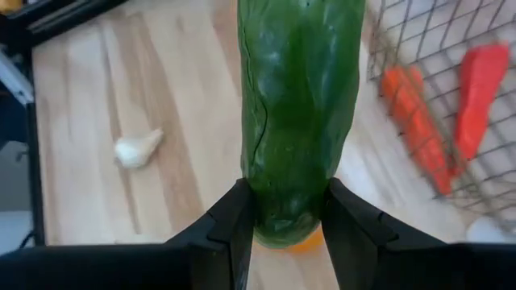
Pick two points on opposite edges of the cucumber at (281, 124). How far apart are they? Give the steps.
Real size ≈ 3.8 cm
Endpoints: (242, 124), (351, 124)
Size in the image = 351 − 242 = 109 px
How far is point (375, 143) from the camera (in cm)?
30.1
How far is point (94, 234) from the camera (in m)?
0.346
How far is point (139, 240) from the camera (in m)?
0.331
